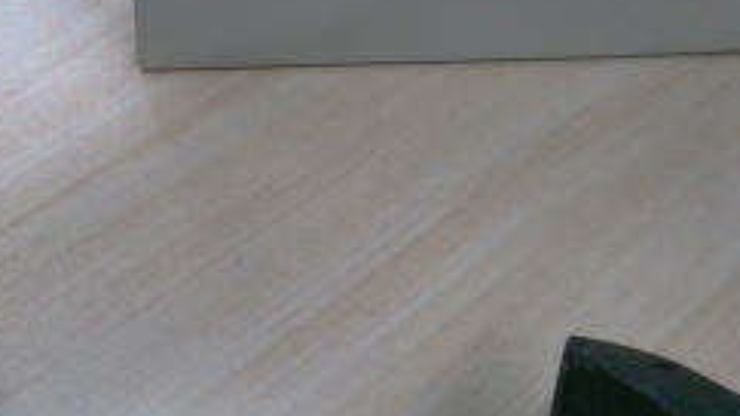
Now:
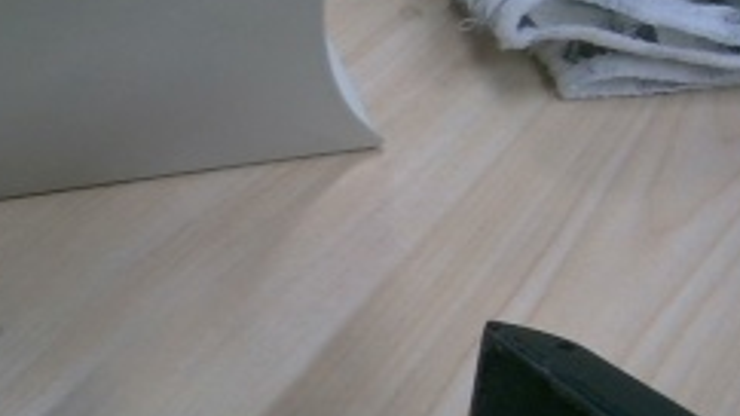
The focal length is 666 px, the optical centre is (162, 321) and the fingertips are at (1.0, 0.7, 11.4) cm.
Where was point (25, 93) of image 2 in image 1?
out of view
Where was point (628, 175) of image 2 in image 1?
out of view
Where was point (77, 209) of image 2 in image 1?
[464, 84]
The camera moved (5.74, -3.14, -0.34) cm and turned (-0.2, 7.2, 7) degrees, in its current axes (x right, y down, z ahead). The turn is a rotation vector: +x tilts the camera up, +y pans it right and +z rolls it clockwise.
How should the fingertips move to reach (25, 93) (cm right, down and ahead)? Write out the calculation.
In image 1: out of view, so can't triangulate
Estimated depth ≈ 12.3 cm
Right of the camera = (x - centre x) * depth / focal length = (25 - 162) * 12.3 / 666 = -2.5 cm
Down from the camera = (y - centre y) * depth / focal length = (93 - 321) * 12.3 / 666 = -4.2 cm
From the fingertips = (right, down, depth) - fingertips = (-2.5, -4.2, 12.3) - (1.0, 0.7, 11.4) = (-3.5, -4.9, 0.9) cm
Is that point where the fingertips would close? no
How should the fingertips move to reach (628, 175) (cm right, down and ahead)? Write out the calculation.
In image 1: out of view, so can't triangulate
Estimated depth ≈ 15.6 cm
Right of the camera = (x - centre x) * depth / focal length = (628 - 162) * 15.6 / 666 = 10.9 cm
Down from the camera = (y - centre y) * depth / focal length = (175 - 321) * 15.6 / 666 = -3.4 cm
From the fingertips = (right, down, depth) - fingertips = (10.9, -3.4, 15.6) - (1.0, 0.7, 11.4) = (9.9, -4.1, 4.2) cm
Is that point where the fingertips would close? no
